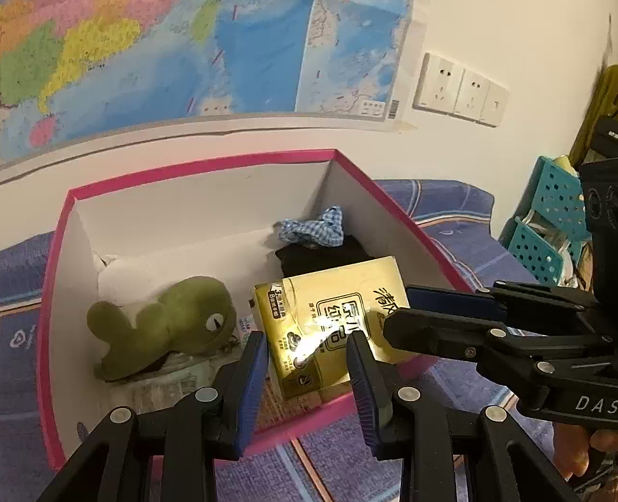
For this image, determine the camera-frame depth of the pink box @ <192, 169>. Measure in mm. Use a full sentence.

The pink box @ <192, 169> appears at a camera distance of 259 millimetres.

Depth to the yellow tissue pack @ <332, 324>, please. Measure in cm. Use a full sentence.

Seen from the camera, the yellow tissue pack @ <332, 324> lies at a depth of 12.5 centimetres.

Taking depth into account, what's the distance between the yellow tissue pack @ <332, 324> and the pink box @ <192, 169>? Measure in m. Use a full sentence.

A string stretched from the yellow tissue pack @ <332, 324> to the pink box @ <192, 169> would measure 0.211 metres.

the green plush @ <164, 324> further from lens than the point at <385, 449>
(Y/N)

Y

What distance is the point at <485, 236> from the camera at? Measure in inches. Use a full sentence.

Relative to the camera, the point at <485, 236> sits at a depth of 18.2 inches.

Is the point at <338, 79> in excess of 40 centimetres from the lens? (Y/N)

N

